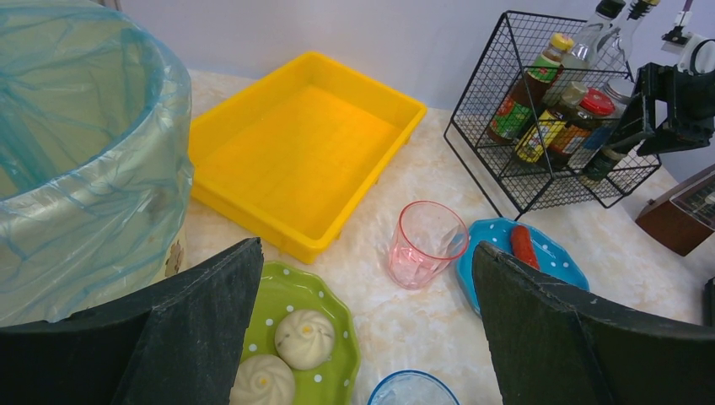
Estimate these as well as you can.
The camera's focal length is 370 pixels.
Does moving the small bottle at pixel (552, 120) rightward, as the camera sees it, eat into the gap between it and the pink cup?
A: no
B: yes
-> A
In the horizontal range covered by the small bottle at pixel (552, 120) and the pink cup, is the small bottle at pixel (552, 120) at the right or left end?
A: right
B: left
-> A
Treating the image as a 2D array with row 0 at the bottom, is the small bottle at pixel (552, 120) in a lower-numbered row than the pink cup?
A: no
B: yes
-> A
